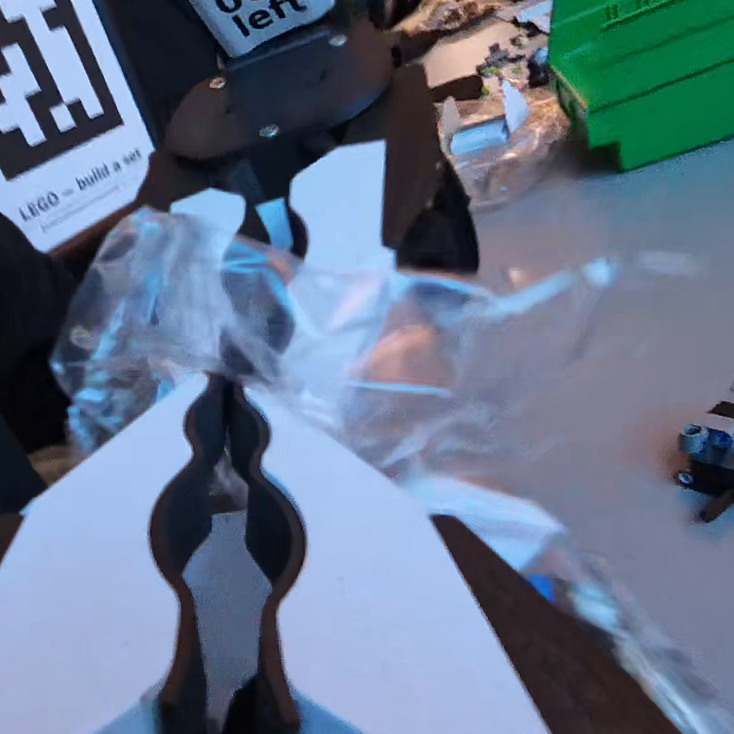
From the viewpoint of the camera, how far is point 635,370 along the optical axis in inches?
14.12

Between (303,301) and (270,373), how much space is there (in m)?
0.017

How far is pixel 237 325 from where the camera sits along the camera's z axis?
0.468 feet

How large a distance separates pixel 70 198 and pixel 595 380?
50.9cm

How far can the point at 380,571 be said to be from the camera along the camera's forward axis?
0.086 m

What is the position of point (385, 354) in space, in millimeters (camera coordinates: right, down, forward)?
(3, -2, 147)

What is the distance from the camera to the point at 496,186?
600 millimetres

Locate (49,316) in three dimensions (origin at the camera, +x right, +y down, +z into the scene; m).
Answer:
(-0.190, -0.030, 0.394)

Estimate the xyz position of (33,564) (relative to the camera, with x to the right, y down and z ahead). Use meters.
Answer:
(-0.042, 0.025, 0.078)

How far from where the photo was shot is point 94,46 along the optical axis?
26.29 inches

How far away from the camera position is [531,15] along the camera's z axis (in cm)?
127.8

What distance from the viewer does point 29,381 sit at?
1.235ft

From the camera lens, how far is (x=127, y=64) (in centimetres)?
69.9

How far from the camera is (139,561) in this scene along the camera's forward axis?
8.1 centimetres
